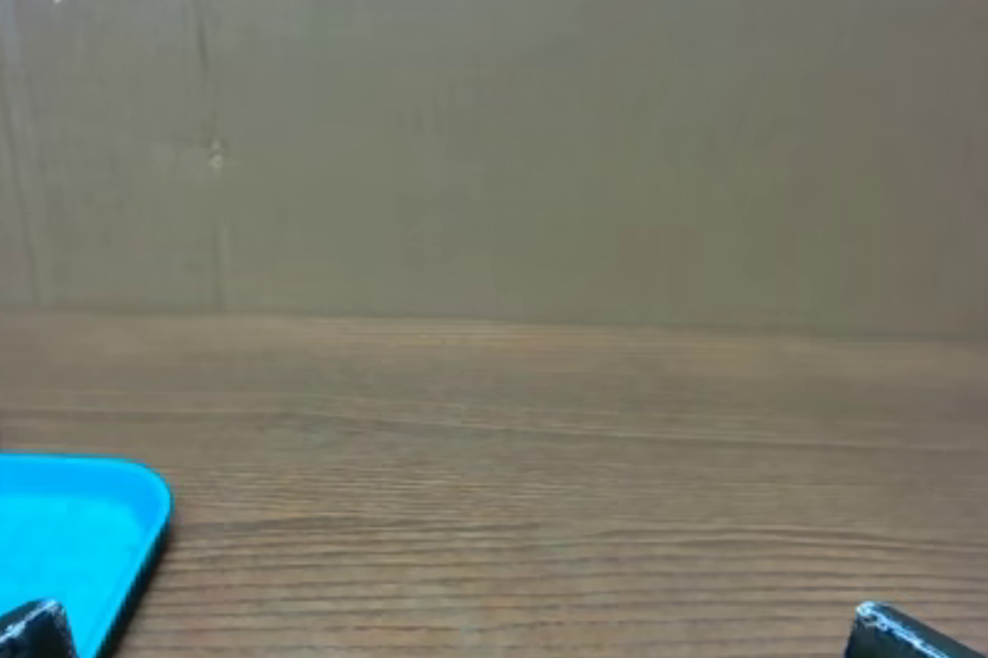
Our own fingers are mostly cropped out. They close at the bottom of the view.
(1) Is the gap between the fingertips and the light blue plate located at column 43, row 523 smaller than 0.17 m? Yes or no?
Solution: No
